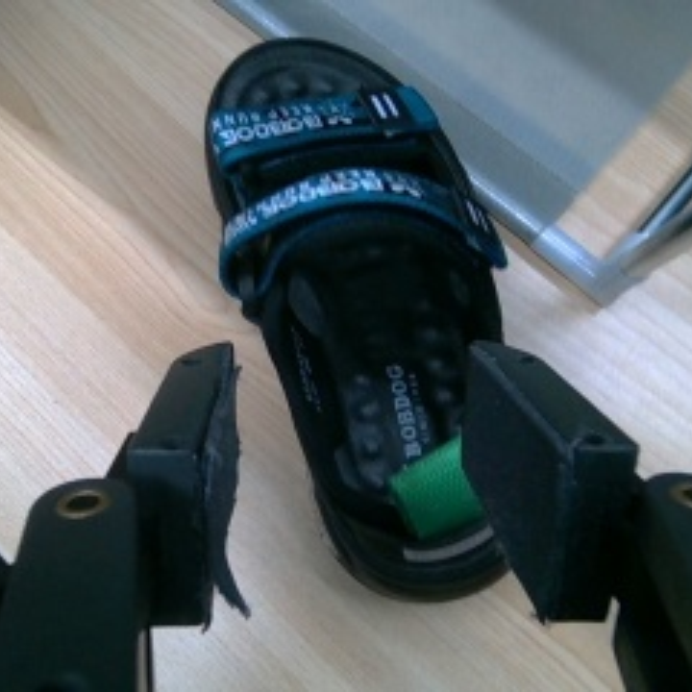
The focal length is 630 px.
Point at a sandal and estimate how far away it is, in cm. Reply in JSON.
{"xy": [327, 116], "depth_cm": 18.4}
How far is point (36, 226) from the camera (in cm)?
24.2
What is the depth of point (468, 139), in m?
0.241
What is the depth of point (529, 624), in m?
0.208
